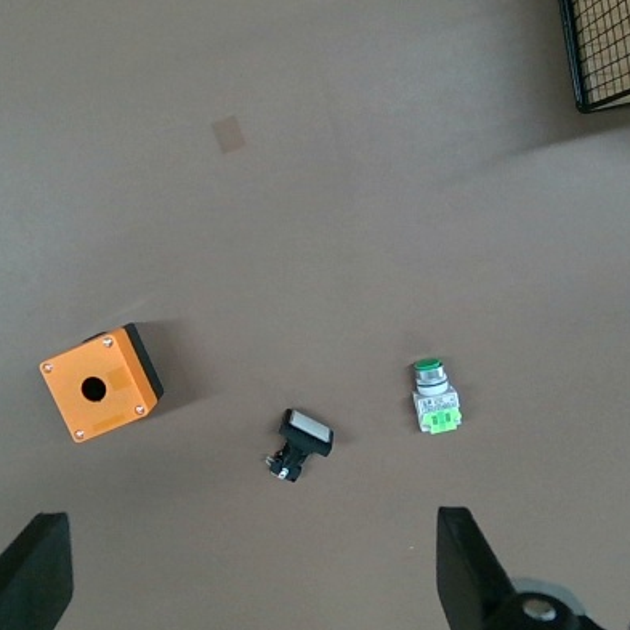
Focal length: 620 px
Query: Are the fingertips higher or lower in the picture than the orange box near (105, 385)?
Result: lower
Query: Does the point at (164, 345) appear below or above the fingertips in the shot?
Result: above
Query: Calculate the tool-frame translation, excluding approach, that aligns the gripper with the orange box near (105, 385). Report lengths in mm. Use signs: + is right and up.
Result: (-156, -54)
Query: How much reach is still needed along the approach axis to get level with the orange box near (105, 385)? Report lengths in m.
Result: 0.368
